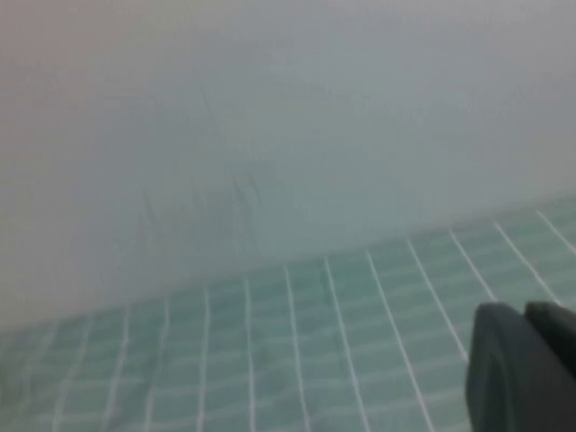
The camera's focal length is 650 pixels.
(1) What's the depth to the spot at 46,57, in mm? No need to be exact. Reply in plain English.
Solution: From the viewpoint of this photo, the spot at 46,57 is 594 mm away.
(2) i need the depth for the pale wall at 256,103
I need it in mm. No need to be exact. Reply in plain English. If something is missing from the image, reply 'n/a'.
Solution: From the viewpoint of this photo, the pale wall at 256,103 is 626 mm away.
